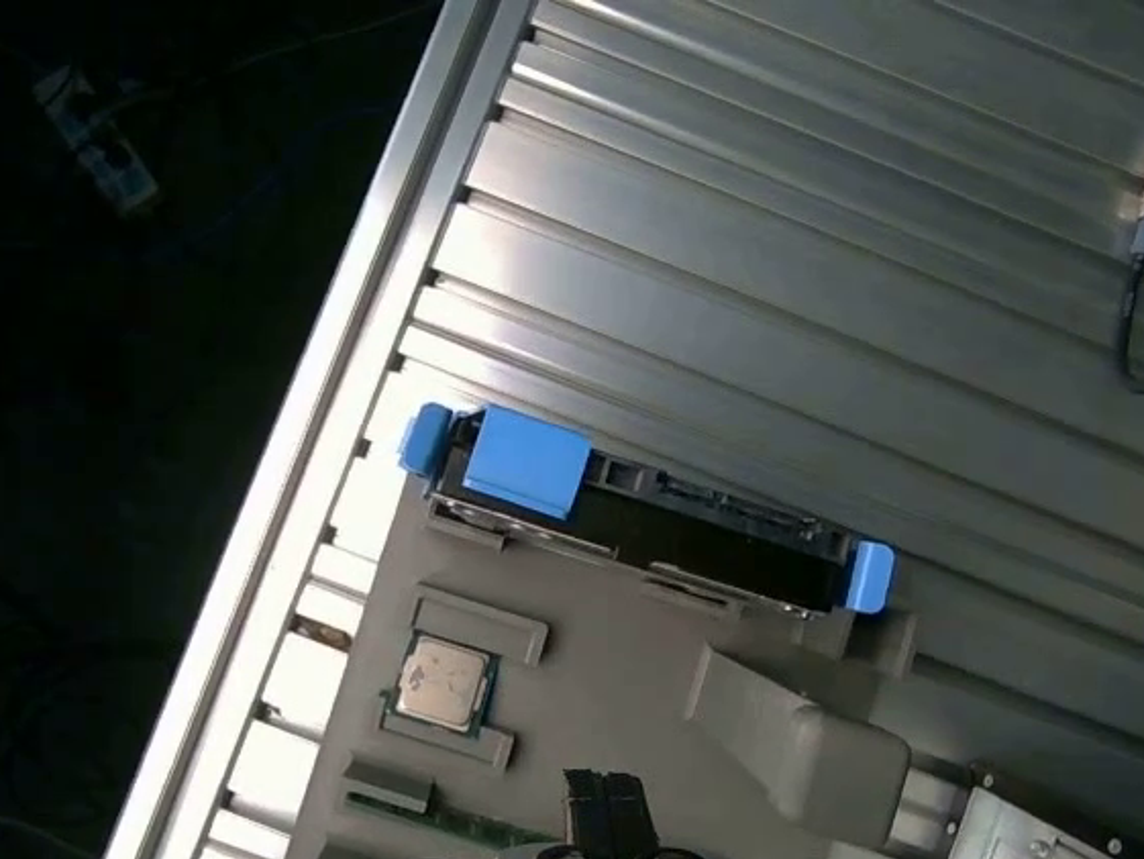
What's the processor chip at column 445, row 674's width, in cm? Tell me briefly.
The estimated width of the processor chip at column 445, row 674 is 3.4 centimeters.

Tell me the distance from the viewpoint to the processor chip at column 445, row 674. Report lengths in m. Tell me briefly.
Measured from the camera, the processor chip at column 445, row 674 is 0.328 meters away.

